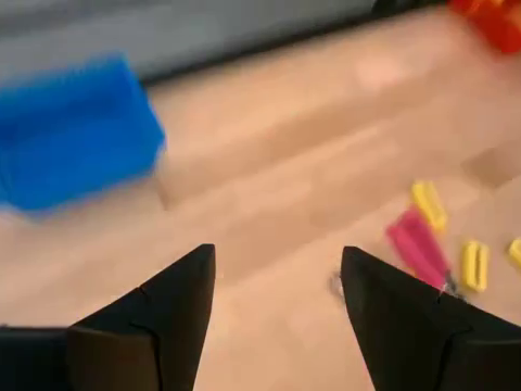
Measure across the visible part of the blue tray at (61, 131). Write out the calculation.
True size ≈ 12.4 cm
Edges: (44, 74), (68, 200)
Size in the image = √((68 - 44)² + (200 - 74)²) = 128 px
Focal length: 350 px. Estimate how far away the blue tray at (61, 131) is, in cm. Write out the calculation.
Depth = focal length · true size / size in the image = 350 · 12.4 / 128 = 33.9 cm
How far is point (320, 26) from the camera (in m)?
0.491
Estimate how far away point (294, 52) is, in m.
0.472
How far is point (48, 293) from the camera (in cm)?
30.2
